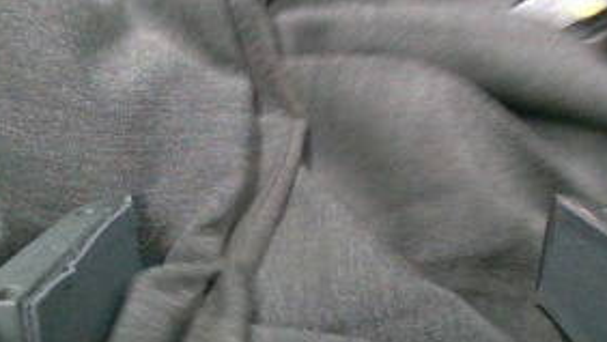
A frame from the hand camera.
### Tell me the distance from the camera to the point at [190, 121].
A: 8.4 inches
B: 5.2 inches
B

### Tell me the distance from the camera to the point at [220, 181].
A: 4.9 inches
B: 9.9 inches
C: 19.6 inches
A

### Tell me the distance from the camera to the point at [401, 192].
A: 5.6 inches
B: 3.9 inches
A

### Tell me the distance from the camera to the point at [593, 285].
A: 2.0 inches
B: 3.2 inches
C: 1.3 inches
B

### Tell me the distance from the camera to the point at [455, 35].
A: 6.6 inches
B: 11.1 inches
C: 3.9 inches
A

### Tell me the distance from the camera to the point at [89, 136].
A: 4.6 inches
B: 1.8 inches
C: 7.5 inches
D: 2.9 inches
A

### What's the distance from my viewpoint to the point at [130, 138]?
A: 3.4 inches
B: 6.8 inches
C: 4.8 inches
C

### In three-dimensional space, how far apart are the point at [220, 181] and the point at [455, 35]?
A: 3.9 inches
B: 1.3 inches
C: 0.7 inches
D: 2.3 inches
A

